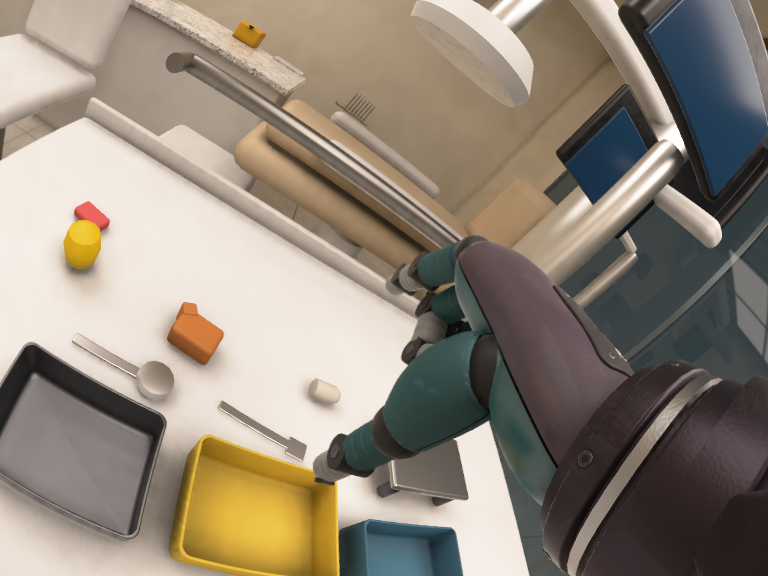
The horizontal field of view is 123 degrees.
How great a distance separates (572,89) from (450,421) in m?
3.612

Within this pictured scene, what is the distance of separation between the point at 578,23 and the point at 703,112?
10.117 ft

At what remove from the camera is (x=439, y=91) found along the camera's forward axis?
2678 mm

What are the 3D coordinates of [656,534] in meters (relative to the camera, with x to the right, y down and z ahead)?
(0.041, 0.037, 0.033)

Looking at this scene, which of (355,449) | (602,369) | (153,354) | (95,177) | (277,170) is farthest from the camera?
(277,170)

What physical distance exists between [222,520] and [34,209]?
0.421 metres

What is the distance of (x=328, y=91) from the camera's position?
2620mm

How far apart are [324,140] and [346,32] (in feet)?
8.167

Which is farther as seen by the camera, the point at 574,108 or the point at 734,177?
the point at 574,108

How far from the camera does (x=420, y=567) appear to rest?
13.34 inches

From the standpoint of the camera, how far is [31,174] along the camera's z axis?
0.299 metres

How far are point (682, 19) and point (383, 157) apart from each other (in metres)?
1.555

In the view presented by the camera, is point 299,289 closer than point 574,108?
Yes

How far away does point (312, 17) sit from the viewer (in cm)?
221.4

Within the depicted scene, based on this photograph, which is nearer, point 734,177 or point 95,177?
point 95,177

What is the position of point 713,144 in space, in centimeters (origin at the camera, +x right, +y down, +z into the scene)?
(54.5, -23.7, 37.9)

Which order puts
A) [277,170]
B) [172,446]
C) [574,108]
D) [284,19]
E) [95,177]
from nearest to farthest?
[172,446] → [95,177] → [277,170] → [284,19] → [574,108]

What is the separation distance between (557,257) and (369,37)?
265.5 centimetres

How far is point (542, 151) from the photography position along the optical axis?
270.6cm

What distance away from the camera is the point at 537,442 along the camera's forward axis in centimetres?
6.9

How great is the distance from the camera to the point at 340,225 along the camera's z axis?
1377mm

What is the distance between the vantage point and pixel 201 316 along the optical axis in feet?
1.200

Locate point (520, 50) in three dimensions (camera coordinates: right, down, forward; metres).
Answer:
(0.378, -0.658, 0.790)
